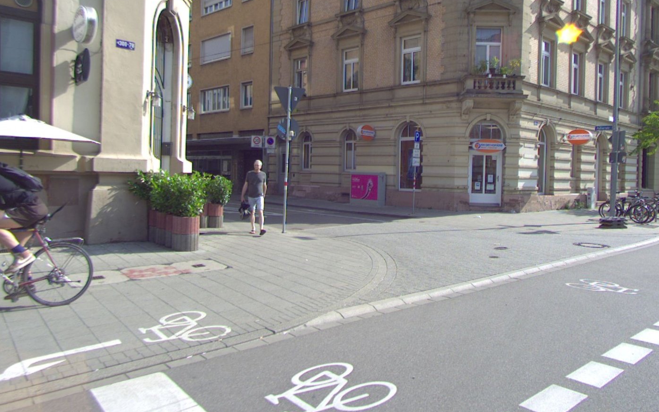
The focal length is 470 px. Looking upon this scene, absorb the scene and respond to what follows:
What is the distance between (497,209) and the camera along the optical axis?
19.2m

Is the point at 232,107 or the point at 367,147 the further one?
the point at 232,107

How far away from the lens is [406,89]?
20.6m

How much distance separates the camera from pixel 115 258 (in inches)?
306

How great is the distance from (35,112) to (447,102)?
15046 millimetres

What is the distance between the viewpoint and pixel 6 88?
8396 millimetres

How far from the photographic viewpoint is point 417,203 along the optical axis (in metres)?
20.4

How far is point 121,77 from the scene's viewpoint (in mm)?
9193

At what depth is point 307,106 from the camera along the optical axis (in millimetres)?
24755

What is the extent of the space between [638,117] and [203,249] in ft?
92.4

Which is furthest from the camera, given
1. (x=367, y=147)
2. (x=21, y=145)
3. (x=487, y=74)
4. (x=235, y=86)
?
(x=235, y=86)

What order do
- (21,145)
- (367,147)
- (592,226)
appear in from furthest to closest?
(367,147) > (592,226) > (21,145)

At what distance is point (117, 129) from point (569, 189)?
788 inches

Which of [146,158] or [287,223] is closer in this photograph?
[146,158]

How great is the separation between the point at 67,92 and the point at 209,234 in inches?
159

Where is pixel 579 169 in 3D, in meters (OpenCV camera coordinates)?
(12.28, -1.76, 22.86)

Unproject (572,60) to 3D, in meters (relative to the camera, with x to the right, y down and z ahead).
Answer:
(11.40, -6.55, 21.51)

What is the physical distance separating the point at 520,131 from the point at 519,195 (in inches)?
98.0

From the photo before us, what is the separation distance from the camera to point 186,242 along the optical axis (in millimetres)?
8618

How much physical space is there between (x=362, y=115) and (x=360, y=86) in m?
1.38

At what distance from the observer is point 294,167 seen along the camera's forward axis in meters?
25.6

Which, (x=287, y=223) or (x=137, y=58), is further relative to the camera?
(x=287, y=223)

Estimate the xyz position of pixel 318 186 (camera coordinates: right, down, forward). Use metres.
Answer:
(-0.57, -0.98, 24.33)
